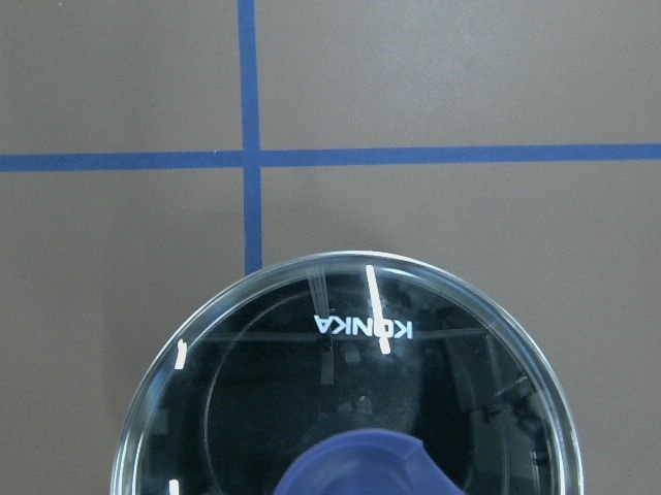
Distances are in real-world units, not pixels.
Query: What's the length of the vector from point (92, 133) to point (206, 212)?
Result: around 3.2 inches
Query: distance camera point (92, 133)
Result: around 10.9 inches
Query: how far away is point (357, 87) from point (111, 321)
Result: around 7.7 inches
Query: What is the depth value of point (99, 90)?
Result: around 11.0 inches
